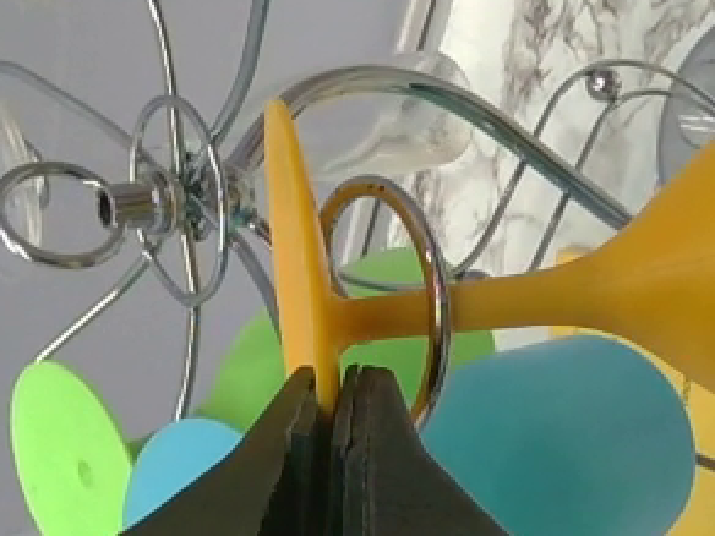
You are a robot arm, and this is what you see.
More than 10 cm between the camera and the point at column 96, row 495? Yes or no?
Yes

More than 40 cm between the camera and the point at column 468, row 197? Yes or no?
Yes

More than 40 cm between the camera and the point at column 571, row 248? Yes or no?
Yes

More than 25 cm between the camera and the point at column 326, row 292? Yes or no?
No

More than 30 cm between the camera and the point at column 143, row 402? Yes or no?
Yes

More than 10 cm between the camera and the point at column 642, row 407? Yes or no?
Yes

